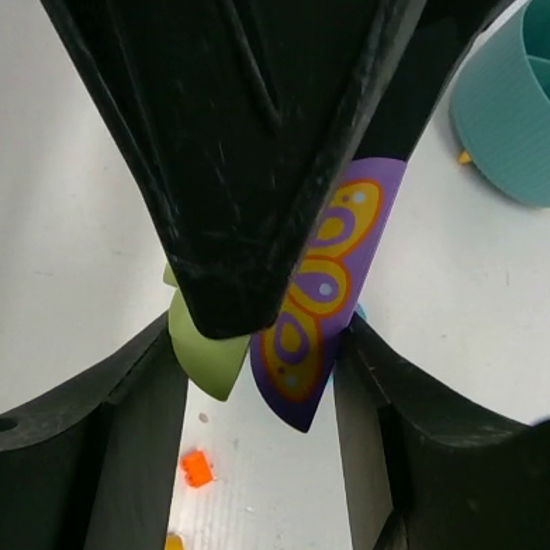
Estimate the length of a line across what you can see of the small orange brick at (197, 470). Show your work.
True size ≈ 1.7 cm
Opposite edges: (191, 452), (202, 485)
Size in the image = √((202 - 191)² + (485 - 452)²) = 35 px
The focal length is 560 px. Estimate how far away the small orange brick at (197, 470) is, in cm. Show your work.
Depth = focal length × true size / size in the image = 560 × 1.7 / 35 = 27.2 cm
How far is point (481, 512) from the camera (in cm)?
4.8
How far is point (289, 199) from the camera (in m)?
0.082
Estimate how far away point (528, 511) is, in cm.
3.9
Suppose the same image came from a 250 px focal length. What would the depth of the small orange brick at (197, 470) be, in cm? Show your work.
Depth = focal length × true size / size in the image = 250 × 1.7 / 35 = 12.1 cm
